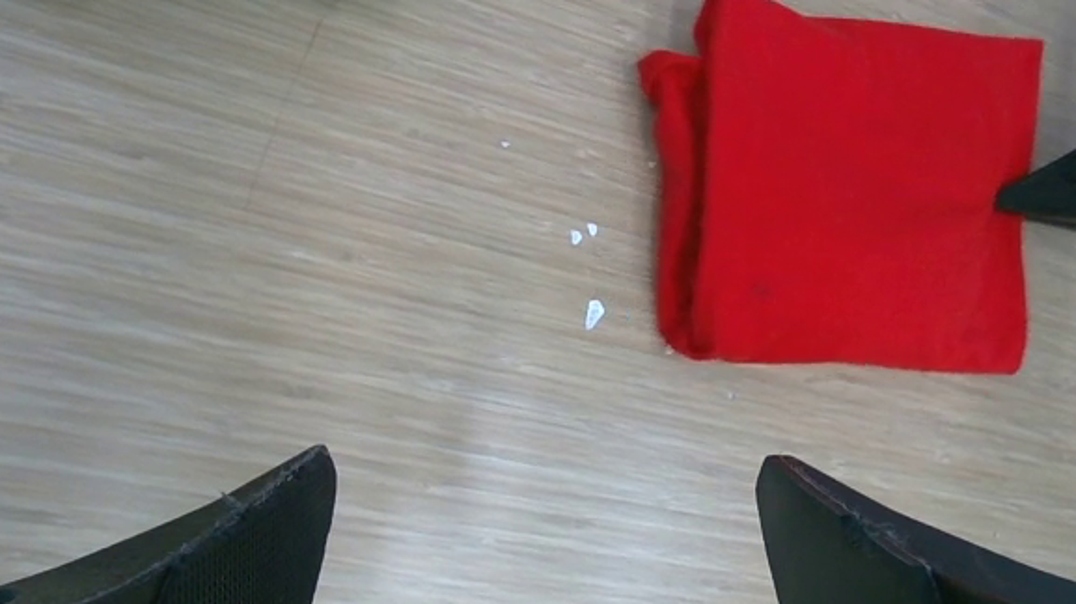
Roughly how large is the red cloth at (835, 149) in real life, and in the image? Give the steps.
True size ≈ 19.6 cm
Opposite edges: (824, 360), (843, 19)
Size in the image = √((843 − 824)² + (360 − 19)²) = 342 px
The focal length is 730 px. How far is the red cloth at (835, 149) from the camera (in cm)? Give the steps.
Depth = focal length × true size ÷ size in the image = 730 × 19.6 ÷ 342 = 41.8 cm
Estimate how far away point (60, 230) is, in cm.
31.6
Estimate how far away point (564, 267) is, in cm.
38.2
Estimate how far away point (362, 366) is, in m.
0.35
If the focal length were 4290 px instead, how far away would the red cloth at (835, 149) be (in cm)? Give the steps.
Depth = focal length × true size ÷ size in the image = 4290 × 19.6 ÷ 342 = 245.9 cm
